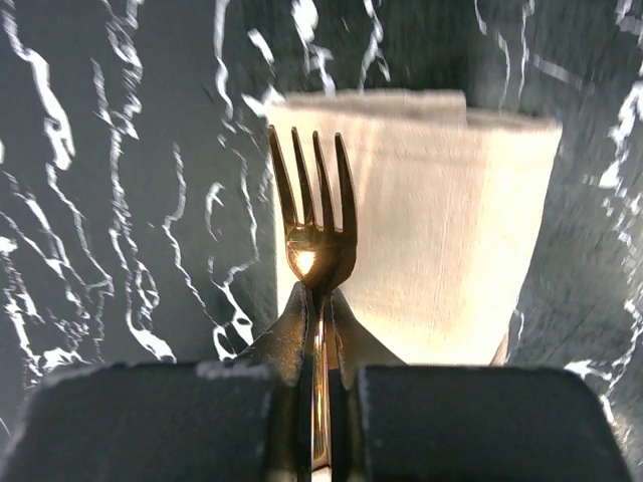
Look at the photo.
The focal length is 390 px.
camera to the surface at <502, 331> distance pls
15.6 centimeters, roughly.
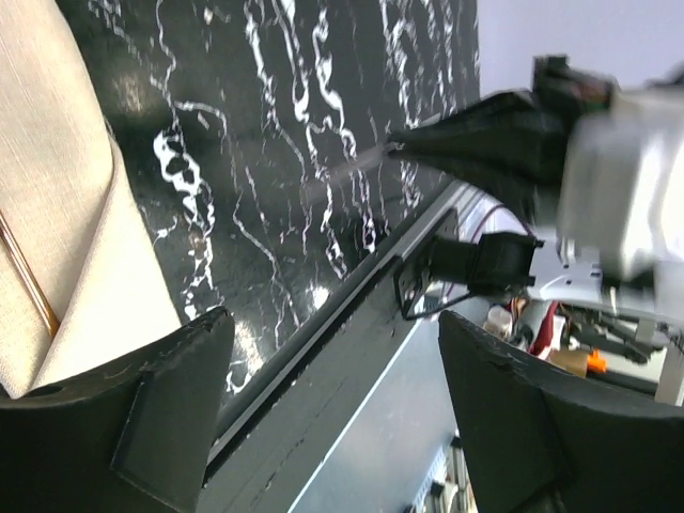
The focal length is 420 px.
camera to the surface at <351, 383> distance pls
47.8 centimeters, roughly.
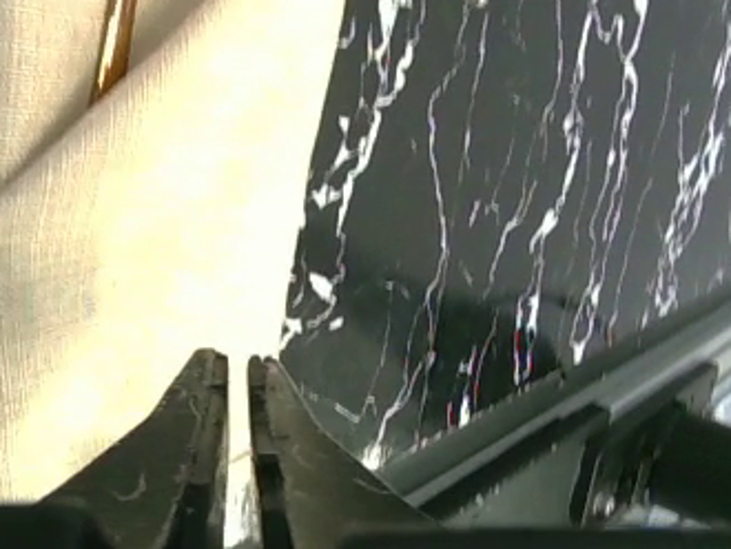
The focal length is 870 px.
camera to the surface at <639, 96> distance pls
40.7 centimeters, roughly.
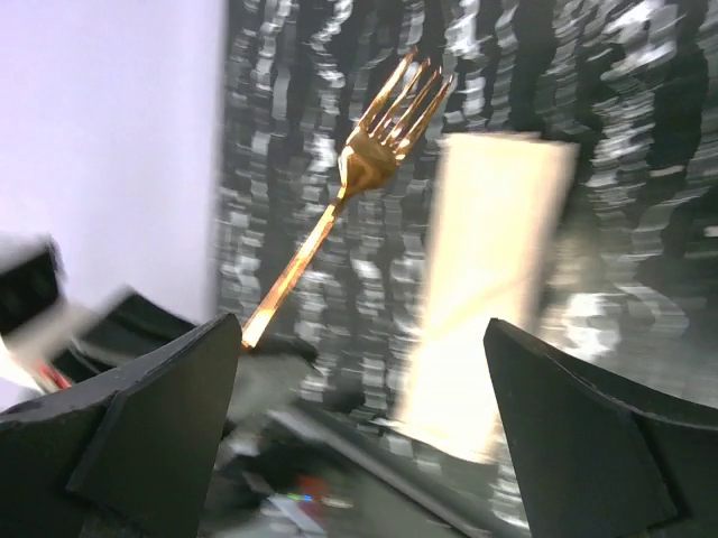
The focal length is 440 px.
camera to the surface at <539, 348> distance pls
11.5 centimeters, roughly.
